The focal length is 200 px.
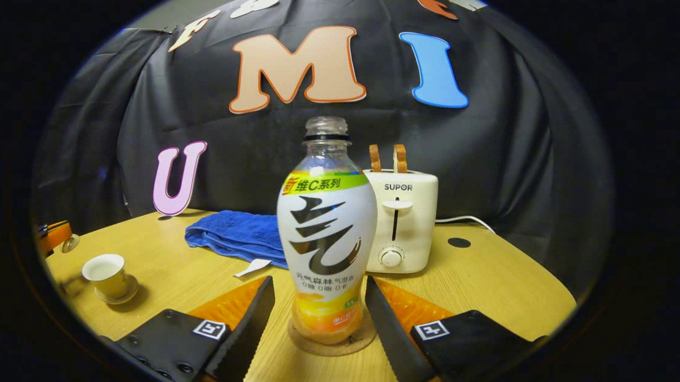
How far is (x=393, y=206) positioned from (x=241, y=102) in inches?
19.93

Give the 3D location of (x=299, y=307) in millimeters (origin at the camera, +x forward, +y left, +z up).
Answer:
(119, 29, -98)

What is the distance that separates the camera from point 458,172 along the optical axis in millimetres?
453

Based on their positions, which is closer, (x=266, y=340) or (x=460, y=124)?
(x=266, y=340)

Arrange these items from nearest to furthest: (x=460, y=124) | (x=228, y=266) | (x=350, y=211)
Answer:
(x=350, y=211) < (x=228, y=266) < (x=460, y=124)

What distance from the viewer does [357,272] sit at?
107 millimetres

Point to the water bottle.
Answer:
(327, 236)

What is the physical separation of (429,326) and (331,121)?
13.2cm

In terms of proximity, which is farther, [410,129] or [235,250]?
[410,129]

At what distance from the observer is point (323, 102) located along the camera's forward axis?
1.488 feet

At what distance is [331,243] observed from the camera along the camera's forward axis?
9.2 cm

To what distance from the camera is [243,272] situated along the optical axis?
25.7 centimetres

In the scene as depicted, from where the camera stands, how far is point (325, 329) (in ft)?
0.372

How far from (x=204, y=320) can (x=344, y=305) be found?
0.090 m

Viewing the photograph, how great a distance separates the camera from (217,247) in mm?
324

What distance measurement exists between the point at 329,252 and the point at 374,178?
16.8 cm

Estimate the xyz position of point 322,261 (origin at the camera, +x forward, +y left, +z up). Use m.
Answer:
(0.095, 0.009, -0.042)

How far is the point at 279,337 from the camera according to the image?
14.2 cm
